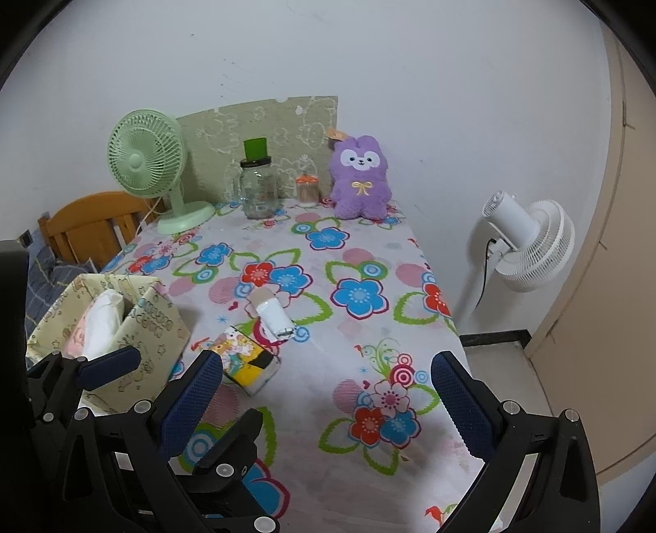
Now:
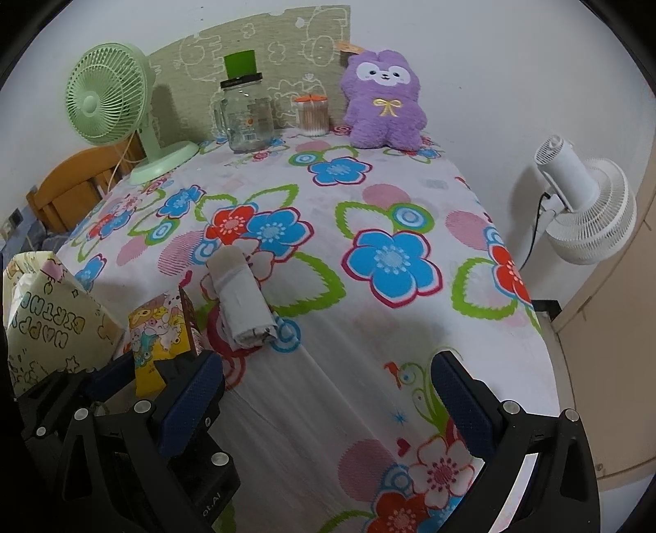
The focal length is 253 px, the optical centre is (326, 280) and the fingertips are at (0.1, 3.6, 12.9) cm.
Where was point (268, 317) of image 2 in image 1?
[292, 325]
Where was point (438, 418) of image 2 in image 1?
[384, 370]
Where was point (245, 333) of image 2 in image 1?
[281, 331]
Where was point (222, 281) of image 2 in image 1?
[261, 307]
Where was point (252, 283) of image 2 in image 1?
[281, 307]
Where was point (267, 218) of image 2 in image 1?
[283, 271]
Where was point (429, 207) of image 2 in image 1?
[386, 262]
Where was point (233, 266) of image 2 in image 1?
[267, 299]
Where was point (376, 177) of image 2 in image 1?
[352, 243]
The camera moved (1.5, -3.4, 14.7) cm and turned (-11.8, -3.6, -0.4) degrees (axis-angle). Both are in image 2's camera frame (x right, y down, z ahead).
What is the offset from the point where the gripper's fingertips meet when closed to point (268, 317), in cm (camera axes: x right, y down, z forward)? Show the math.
Match in image 1: (292, 325)
Lens distortion: small
Without the rotation = (292, 325) rotated by (11.8, 3.6, 0.4) degrees = (308, 272)
Shift in y = 272 - 317 = -45 px
Pixels from centre = 272 - 280 = -8 px
Depth = (focal length * move down - pixels from centre * move ahead) / shift = (253 * (-3.4) - (-8) * 14.7) / (-45) = (-860.2 - (-117.6)) / (-45) = -742.6 / (-45) = 16.5 cm
Right of the camera = (x - centre x) * depth / focal length = (268 - 326) * 16.5 / 253 = -3.8 cm
Down from the camera = (y - centre y) * depth / focal length = (317 - 280) * 16.5 / 253 = 2.4 cm
From the fingertips = (right, down, depth) - fingertips = (-3.8, 2.4, 16.5) - (0.1, 3.6, 12.9) = (-3.9, -1.2, 3.6) cm
Between the fingers? no
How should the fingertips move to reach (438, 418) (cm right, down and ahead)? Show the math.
Match in image 1: (384, 370)
Lens distortion: too large to triangulate
Depth: about 11.9 cm
Right of the camera: about 6.4 cm
Down from the camera: about 7.9 cm
From the fingertips = (right, down, depth) - fingertips = (6.4, 7.9, 11.9) - (0.1, 3.6, 12.9) = (6.3, 4.3, -1.0) cm
Between the fingers? no
